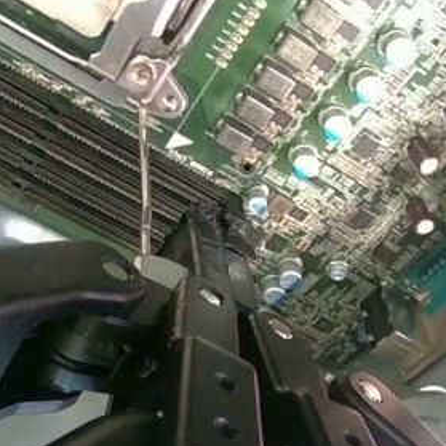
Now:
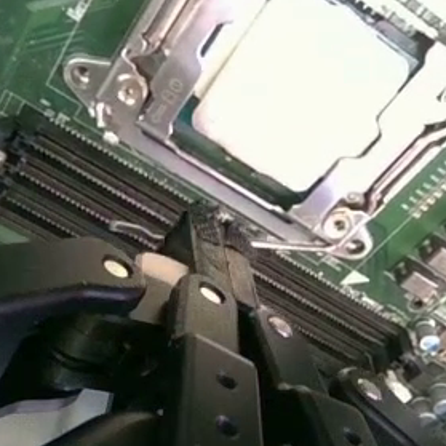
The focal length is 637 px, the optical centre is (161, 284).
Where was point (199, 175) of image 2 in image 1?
[2, 29]
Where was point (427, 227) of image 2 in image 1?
[236, 79]
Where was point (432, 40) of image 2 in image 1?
out of view
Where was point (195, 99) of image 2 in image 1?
out of view
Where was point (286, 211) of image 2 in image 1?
[88, 63]
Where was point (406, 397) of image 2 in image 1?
hidden
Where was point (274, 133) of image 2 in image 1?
out of view
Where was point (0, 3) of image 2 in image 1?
out of view
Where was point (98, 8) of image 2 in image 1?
out of view
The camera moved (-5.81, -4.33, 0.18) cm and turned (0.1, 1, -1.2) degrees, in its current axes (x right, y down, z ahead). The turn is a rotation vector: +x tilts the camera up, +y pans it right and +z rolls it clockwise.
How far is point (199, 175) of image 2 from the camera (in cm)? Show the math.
Match in image 1: (2, 29)
Lens distortion: small
Without the rotation = (2, 29) rotated by (-0.1, -1, 1.2) degrees = (-4, 26)
Shift in x = -4 − 199 = -203 px
Pixels from centre = -4 − 161 = -165 px
Depth = (focal length × move right − pixels from centre × move ahead) ÷ shift = (637 × (-5.81) − (-165) × 0.18) ÷ (-203) = (-3700.97 − (-29.7)) ÷ (-203) = -3671.27 ÷ (-203) = 18.1 cm
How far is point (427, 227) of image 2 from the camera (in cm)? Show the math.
Match in image 1: (236, 79)
Lens distortion: small
Without the rotation = (236, 79) rotated by (-0.1, -1, 1.2) degrees = (229, 82)
Shift in x = 229 − 427 = -198 px
Pixels from centre = 229 − 161 = 68 px
Depth = (focal length × move right − pixels from centre × move ahead) ÷ shift = (637 × (-5.81) − 68 × 0.18) ÷ (-198) = (-3700.97 − 12.24) ÷ (-198) = -3713.21 ÷ (-198) = 18.8 cm
